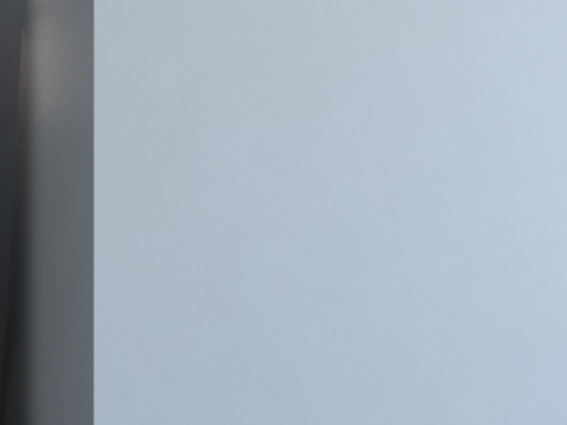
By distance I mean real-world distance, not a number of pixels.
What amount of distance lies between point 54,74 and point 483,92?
1.73 ft

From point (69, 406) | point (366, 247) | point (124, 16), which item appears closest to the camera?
point (124, 16)

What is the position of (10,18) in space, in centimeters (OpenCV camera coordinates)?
(-46, -33, 168)

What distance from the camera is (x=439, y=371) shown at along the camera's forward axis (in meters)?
1.06

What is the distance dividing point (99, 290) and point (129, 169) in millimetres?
116

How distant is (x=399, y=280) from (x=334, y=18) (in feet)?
0.92

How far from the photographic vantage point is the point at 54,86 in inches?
48.4

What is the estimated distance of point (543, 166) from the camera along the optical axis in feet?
3.61

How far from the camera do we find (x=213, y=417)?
970mm

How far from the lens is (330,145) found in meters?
1.01

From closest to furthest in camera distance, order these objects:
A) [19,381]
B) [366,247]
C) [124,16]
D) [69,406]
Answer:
[124,16], [366,247], [69,406], [19,381]

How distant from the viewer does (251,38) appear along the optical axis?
0.98 meters

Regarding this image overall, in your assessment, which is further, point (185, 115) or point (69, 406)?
point (69, 406)

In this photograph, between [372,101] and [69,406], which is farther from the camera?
[69,406]

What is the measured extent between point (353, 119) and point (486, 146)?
162 millimetres

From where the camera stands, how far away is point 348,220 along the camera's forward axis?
1017 mm

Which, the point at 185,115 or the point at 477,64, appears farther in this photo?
the point at 477,64

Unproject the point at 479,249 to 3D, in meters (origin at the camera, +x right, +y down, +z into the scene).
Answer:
(0.21, 0.04, 1.07)

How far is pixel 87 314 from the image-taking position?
3.18 feet

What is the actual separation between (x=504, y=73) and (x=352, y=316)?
0.32 m

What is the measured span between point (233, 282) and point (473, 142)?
1.01 ft

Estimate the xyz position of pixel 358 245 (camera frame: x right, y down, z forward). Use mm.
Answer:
(77, 34, 1021)

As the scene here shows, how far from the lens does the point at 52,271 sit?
1.26 meters
